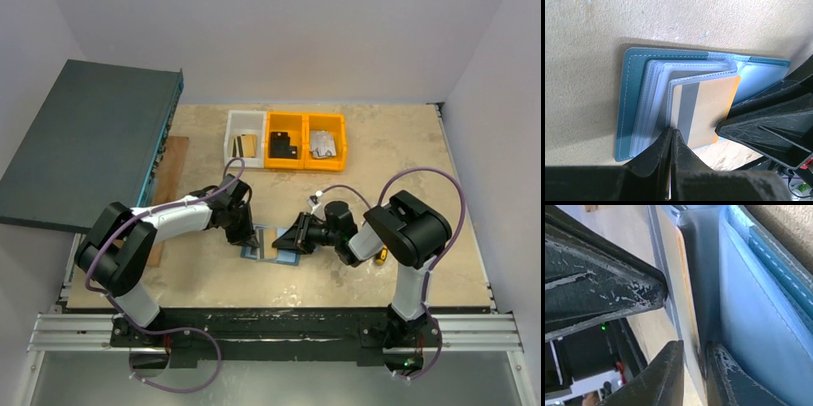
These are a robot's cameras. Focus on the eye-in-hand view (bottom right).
(1) How much farther away does the spot at <667, 270> sit than the spot at <777, 205> in centimeters?
Solution: 7.2 centimetres
(2) What distance is the spot at <743, 332> from the camera at in centimeters?
Solution: 12.1 centimetres
(3) The spot at <803, 228> and the spot at <667, 327>: which of them is farther from the lens?
Solution: The spot at <667, 327>
(4) What's the distance from my viewpoint to the spot at <569, 309> in centimeters?
Solution: 18.5 centimetres
(5) At what distance from the camera does the spot at <546, 212> appear in centimeters?
Solution: 17.6 centimetres
